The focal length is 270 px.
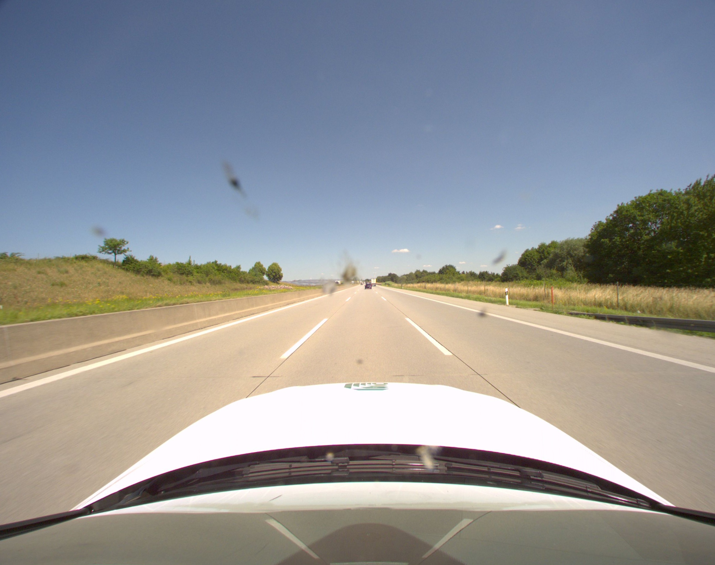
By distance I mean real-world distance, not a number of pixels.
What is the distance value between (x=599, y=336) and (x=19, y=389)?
11.8m

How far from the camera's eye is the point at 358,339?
23.5ft

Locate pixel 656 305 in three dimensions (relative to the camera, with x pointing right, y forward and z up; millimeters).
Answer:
(13303, 12092, -1088)

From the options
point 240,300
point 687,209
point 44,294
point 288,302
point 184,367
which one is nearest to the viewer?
point 184,367

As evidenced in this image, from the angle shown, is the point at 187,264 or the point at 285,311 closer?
the point at 285,311

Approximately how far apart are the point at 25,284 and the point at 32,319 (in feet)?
120

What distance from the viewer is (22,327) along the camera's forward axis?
15.5 feet

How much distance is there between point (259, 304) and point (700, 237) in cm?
4926

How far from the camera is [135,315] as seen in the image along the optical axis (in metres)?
7.06

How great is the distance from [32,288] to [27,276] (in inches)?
152

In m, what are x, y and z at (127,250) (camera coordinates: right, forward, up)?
(-38.17, 43.49, 4.89)

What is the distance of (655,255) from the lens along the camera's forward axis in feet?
124

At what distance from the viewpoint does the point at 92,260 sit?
41490mm

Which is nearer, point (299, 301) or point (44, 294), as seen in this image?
point (299, 301)

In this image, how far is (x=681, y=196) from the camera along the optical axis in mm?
33652

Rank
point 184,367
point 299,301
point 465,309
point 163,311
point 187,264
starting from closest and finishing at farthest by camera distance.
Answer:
1. point 184,367
2. point 163,311
3. point 465,309
4. point 299,301
5. point 187,264

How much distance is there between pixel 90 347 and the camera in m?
5.77

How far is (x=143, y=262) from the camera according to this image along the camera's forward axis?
1818 inches

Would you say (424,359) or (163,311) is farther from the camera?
(163,311)

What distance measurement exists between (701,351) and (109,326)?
13.1m

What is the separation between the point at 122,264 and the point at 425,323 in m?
54.0

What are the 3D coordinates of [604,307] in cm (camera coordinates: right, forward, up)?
(1206, 1334, -133)

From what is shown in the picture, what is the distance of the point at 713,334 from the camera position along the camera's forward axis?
730cm
